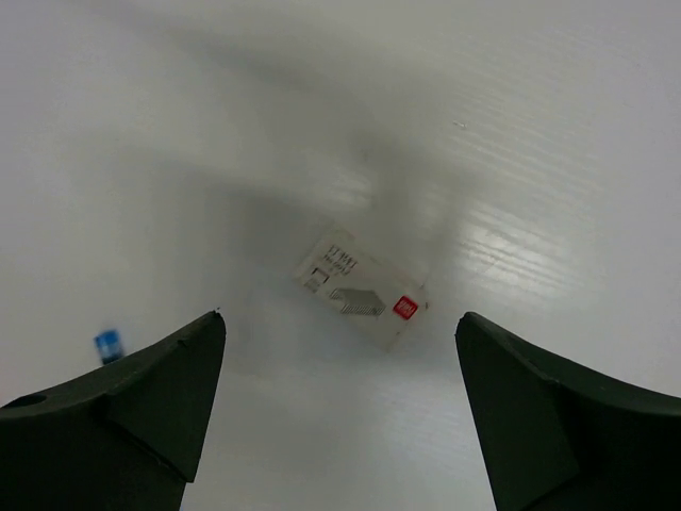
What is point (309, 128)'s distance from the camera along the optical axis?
18.3 centimetres

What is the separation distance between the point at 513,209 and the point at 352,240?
0.07m

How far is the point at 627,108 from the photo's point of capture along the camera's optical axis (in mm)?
171

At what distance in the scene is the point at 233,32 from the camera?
0.583 feet

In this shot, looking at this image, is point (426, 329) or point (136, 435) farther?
point (426, 329)

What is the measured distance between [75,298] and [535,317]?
0.734ft

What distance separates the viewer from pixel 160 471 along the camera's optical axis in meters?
0.10

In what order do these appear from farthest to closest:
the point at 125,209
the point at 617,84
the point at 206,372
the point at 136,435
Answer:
1. the point at 125,209
2. the point at 617,84
3. the point at 206,372
4. the point at 136,435

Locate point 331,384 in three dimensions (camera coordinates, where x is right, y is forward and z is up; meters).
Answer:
(-0.008, 0.205, -0.061)

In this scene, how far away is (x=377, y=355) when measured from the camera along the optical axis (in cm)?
20.0

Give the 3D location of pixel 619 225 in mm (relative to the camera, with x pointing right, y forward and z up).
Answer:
(118, 180, 15)

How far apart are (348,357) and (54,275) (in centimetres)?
15.2

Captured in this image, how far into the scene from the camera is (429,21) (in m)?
0.17

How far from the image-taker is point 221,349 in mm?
146

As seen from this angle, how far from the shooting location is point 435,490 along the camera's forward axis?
0.21 meters

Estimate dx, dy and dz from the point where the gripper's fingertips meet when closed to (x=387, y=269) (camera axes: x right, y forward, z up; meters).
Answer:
(0.021, 0.043, 0.017)

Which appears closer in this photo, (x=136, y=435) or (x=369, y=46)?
(x=136, y=435)

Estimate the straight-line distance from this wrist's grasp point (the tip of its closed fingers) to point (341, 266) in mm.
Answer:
47

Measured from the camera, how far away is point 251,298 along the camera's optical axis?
20.0 cm

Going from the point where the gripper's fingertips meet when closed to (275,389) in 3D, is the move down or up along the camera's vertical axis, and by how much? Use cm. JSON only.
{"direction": "down", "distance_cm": 4.2}

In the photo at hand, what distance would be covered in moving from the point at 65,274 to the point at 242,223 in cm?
9.6

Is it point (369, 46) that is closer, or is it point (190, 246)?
point (369, 46)

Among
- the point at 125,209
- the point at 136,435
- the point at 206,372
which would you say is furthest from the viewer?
the point at 125,209

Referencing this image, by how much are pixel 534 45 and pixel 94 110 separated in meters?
0.19

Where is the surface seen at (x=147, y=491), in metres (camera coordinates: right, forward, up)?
(-0.043, 0.089, -0.050)

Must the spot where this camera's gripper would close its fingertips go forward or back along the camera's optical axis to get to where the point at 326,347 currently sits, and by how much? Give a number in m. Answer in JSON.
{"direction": "forward", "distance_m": 0.053}

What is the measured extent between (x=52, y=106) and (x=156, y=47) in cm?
5.8
